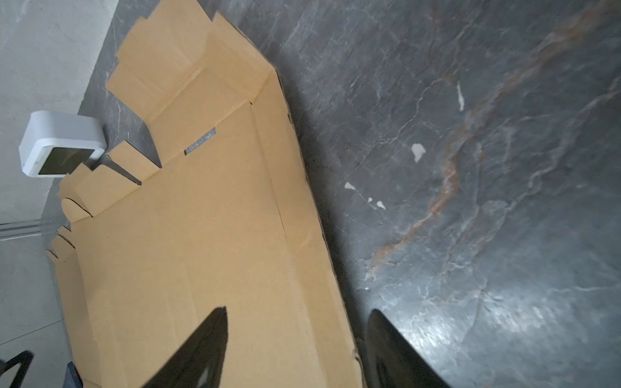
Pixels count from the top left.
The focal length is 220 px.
Prompt: Would moving the gripper right in the camera's view bring it closer to the white casing located at (52, 130)?
Response: no

Prompt: Mirror this picture across its horizontal midline: is the cardboard located at (195, 241) now right or left of centre?
Response: left

Prompt: Imagine wiping the image blank with a sideways stroke beginning at the left border. Does the cardboard located at (195, 241) vanish ahead of the centre point?
Response: yes

